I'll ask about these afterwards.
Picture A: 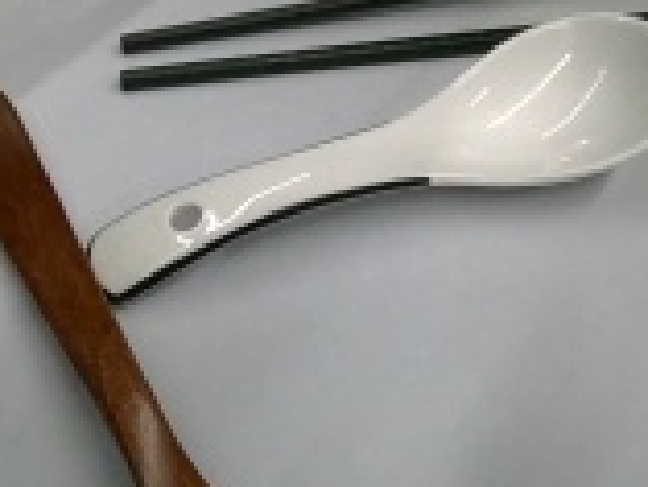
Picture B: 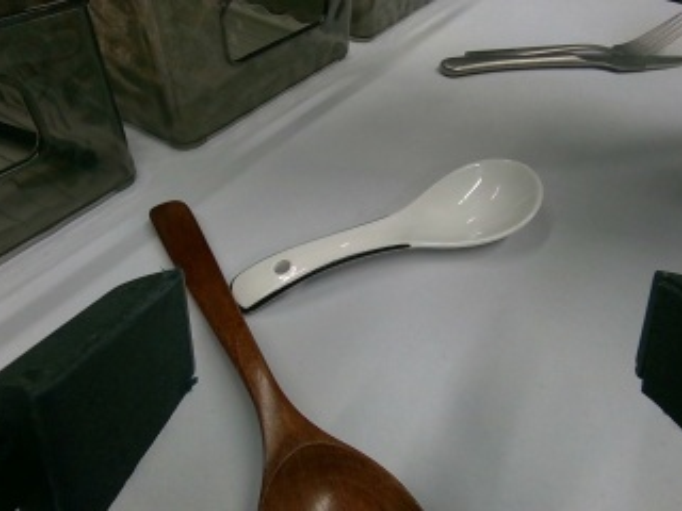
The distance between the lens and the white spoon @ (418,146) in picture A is 18.7 cm.
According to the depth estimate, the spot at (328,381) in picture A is 16.3 cm from the camera.
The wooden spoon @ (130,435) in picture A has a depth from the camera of 14.1 cm.
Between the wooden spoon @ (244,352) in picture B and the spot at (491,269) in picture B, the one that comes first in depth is the wooden spoon @ (244,352) in picture B.
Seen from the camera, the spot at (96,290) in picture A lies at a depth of 16.1 cm.
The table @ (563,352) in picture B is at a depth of 16.3 cm.
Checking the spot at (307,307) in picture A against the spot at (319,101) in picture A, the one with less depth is the spot at (307,307) in picture A.
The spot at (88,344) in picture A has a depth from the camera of 15.2 cm.
